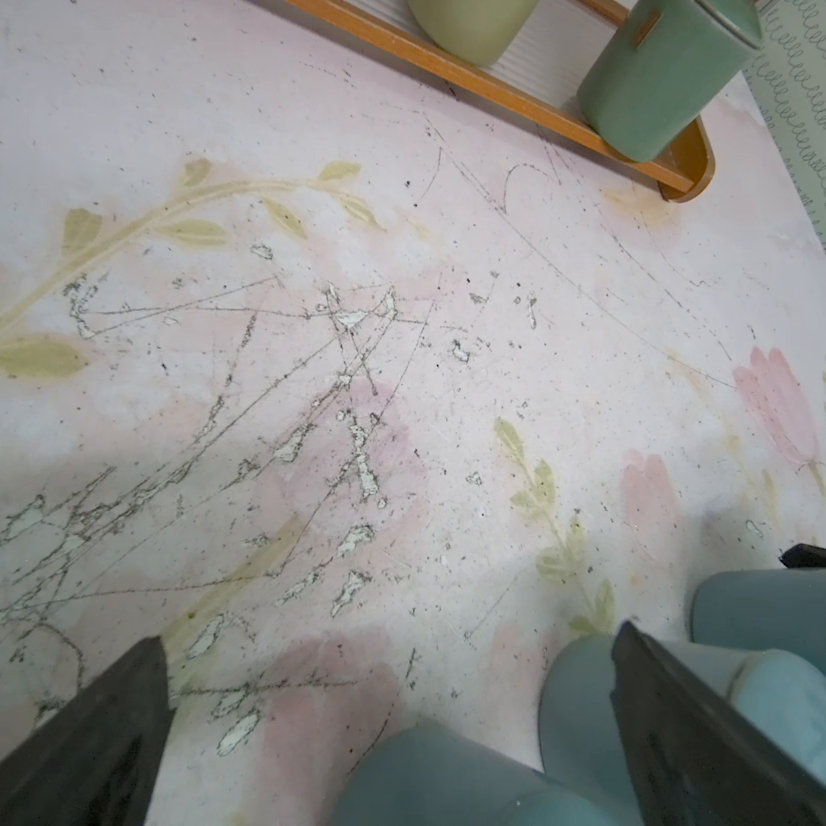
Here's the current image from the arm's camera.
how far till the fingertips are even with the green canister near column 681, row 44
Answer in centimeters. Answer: 28.4 centimeters
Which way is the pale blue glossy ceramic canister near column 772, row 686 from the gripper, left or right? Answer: right
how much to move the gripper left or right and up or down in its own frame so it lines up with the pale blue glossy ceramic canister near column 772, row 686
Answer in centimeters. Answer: 12.5 centimeters right, 6.0 centimeters down
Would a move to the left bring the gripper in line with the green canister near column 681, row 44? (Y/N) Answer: N
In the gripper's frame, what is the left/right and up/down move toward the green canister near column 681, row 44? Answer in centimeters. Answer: 17.7 centimeters right, 14.3 centimeters up
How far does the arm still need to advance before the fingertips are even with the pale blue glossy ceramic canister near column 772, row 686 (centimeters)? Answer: 3.5 centimeters
